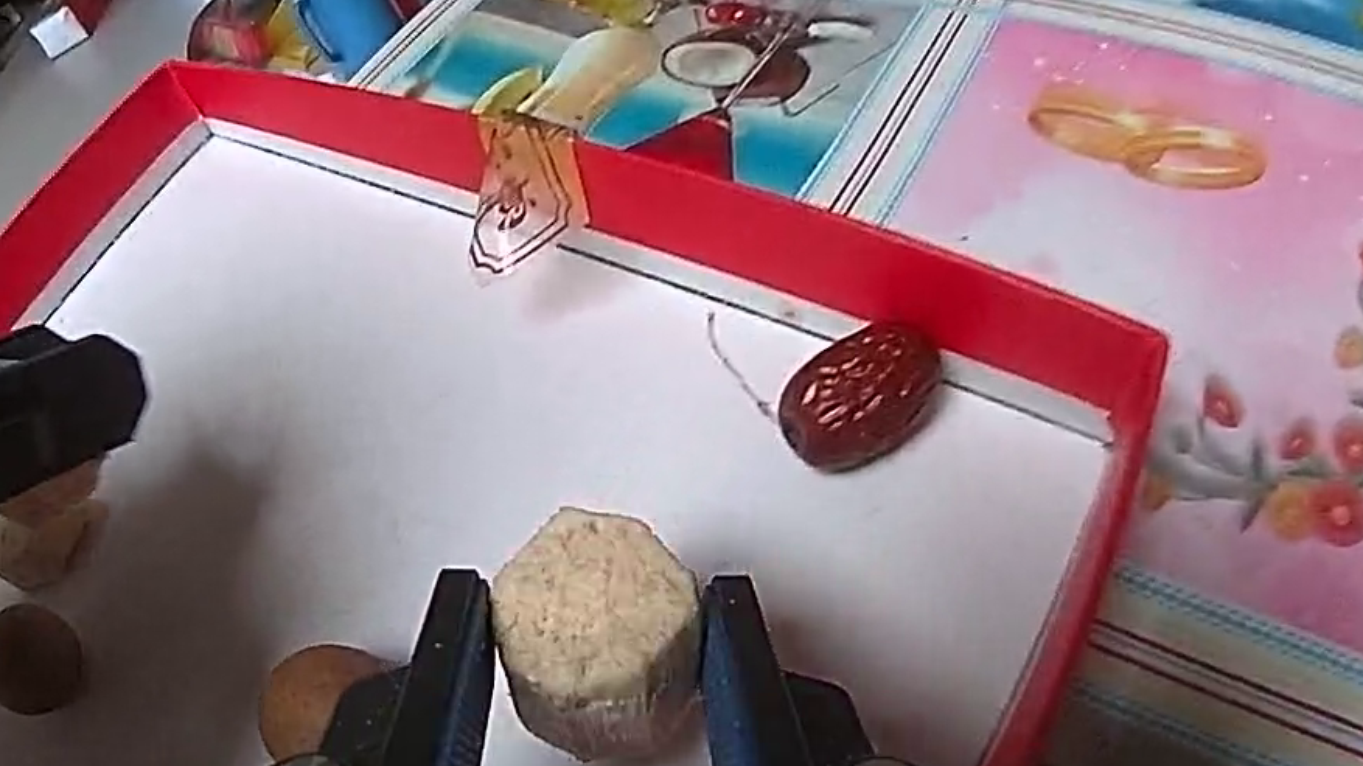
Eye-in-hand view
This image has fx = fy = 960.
Query: How wide does the hand have to open to take the brown round fruit seen at (860, 398)?
Result: 2 centimeters
Query: What's the end-to-end length of the brown round fruit seen at (860, 398)?
Result: 3 centimeters
